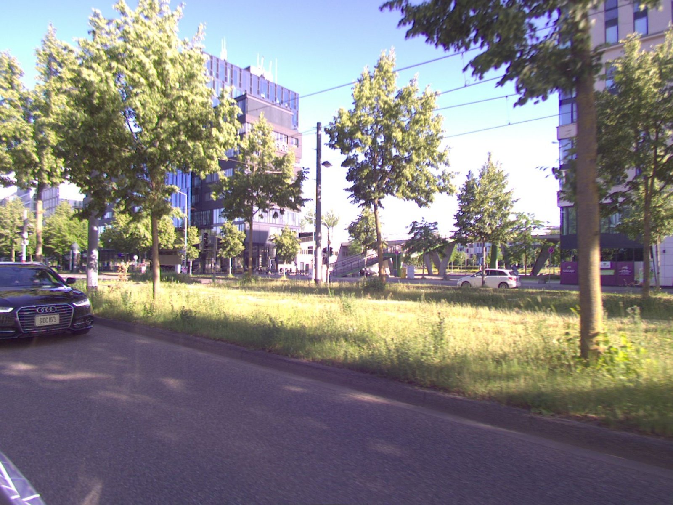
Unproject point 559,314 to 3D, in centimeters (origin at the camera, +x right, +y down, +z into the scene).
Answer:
(537, 144, 1021)

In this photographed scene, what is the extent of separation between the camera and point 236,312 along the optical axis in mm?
9254

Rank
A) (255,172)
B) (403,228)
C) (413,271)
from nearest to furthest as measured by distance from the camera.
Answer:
(255,172) → (413,271) → (403,228)

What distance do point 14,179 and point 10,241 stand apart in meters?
58.0

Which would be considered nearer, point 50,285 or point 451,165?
point 50,285

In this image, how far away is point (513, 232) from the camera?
2752 centimetres

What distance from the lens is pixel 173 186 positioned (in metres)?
11.2

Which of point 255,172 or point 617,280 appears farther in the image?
point 617,280

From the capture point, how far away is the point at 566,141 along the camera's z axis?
4.78 meters

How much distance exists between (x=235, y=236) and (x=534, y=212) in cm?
3913

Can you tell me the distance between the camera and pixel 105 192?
35.8 ft

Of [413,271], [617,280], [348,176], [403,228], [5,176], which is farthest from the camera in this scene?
[403,228]

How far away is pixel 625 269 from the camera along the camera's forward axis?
3445 centimetres

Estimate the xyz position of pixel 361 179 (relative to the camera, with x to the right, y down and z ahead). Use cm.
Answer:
(140, -391, 2308)

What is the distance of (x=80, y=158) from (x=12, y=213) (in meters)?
66.4

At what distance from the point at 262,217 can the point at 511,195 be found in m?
16.9

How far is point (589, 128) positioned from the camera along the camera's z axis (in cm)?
444

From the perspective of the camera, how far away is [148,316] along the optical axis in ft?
28.3

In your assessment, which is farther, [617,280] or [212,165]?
[617,280]

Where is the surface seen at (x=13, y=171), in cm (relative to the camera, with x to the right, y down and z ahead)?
(-1175, -288, 1508)

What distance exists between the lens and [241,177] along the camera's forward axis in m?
25.3

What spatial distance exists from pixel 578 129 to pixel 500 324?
5.43 meters

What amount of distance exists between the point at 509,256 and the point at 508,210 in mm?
32274
